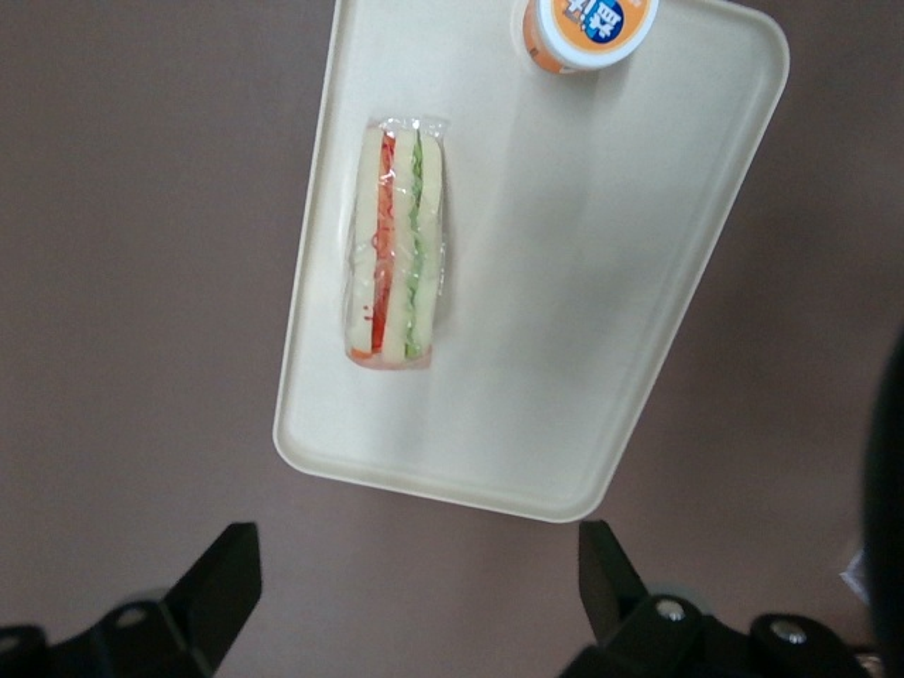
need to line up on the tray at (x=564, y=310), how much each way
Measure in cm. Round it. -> 8 cm to the right, 4 cm up
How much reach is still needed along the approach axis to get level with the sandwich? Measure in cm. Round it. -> 16 cm
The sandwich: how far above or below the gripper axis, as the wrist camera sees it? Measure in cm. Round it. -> 9 cm up
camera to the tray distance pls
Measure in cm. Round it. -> 38 cm
